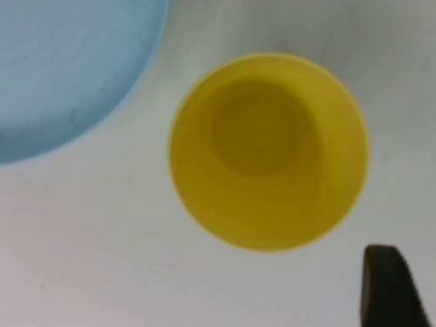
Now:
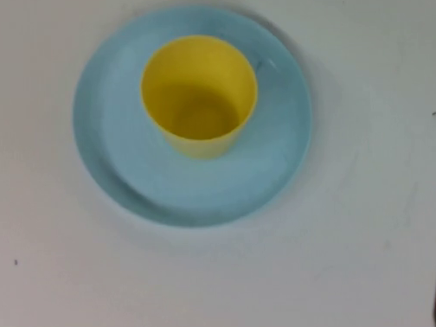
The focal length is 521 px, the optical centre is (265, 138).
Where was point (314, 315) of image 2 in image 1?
[297, 255]
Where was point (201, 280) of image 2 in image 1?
[140, 237]
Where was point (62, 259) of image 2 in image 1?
out of view
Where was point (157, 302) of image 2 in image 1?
[88, 272]
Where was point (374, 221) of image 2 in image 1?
[368, 120]
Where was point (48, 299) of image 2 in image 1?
out of view
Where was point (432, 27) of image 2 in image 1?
out of view
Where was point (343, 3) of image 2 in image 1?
out of view
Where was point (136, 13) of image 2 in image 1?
out of view
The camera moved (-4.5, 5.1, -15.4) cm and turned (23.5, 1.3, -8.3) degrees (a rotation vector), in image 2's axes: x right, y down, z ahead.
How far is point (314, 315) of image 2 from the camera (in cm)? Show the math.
In image 1: (297, 255)
Lens distortion: small
With the camera's turn undone = (297, 255) rotated by (-23.5, -1.3, 8.3) degrees = (252, 521)
Disparity in y = 521 − 315 = 206 px
Pixels from centre = 521 − 138 = 383 px
Depth = (focal length × move down − pixels from centre × move ahead) / disparity = (521 × 5.1 − 383 × (-15.4)) / 206 = (2657.1 − (-5898.2)) / 206 = 8555.3 / 206 = 41.5 cm
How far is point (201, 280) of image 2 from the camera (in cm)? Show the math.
In image 1: (140, 237)
Lens distortion: small
With the camera's turn undone = (140, 237) rotated by (-23.5, -1.3, 8.3) degrees = (71, 468)
Disparity in y = 468 − 280 = 188 px
Pixels from centre = 468 − 138 = 330 px
Depth = (focal length × move down − pixels from centre × move ahead) / disparity = (521 × 5.1 − 330 × (-15.4)) / 188 = (2657.1 − (-5082)) / 188 = 7739.1 / 188 = 41.2 cm
